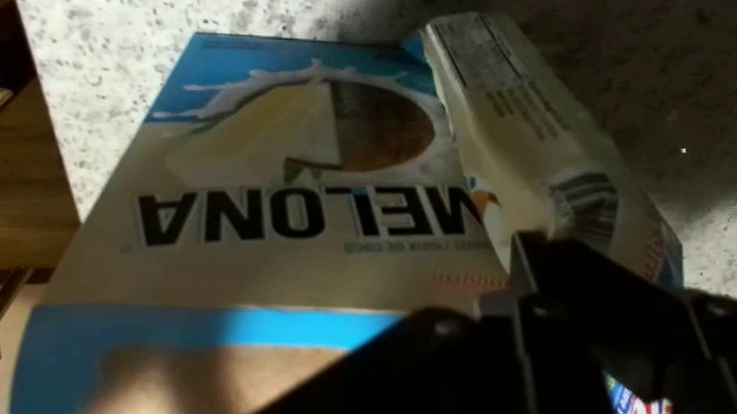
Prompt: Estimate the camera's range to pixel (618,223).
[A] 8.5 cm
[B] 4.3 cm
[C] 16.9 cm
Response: C

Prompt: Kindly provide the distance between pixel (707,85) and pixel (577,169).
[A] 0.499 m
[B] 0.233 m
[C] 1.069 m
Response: B

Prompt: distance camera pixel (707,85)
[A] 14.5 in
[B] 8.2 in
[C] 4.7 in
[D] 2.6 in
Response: A

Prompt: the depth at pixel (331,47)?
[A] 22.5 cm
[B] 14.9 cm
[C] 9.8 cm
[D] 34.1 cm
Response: D

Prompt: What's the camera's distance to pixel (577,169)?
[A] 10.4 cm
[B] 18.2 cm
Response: B

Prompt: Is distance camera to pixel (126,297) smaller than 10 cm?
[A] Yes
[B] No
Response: B

